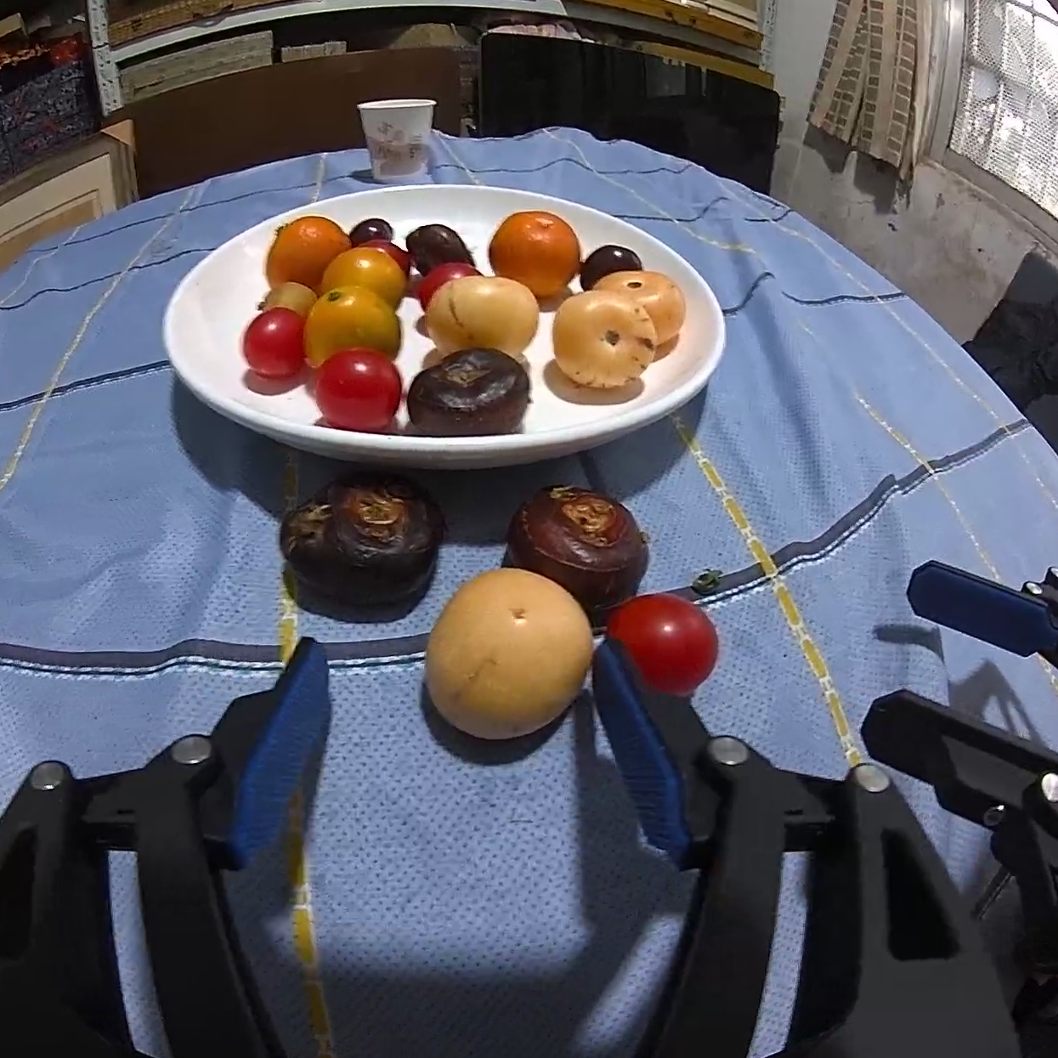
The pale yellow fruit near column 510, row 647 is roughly 0.036 metres across.
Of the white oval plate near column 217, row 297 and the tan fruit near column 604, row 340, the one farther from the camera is the white oval plate.
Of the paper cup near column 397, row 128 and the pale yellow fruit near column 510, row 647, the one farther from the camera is the paper cup.
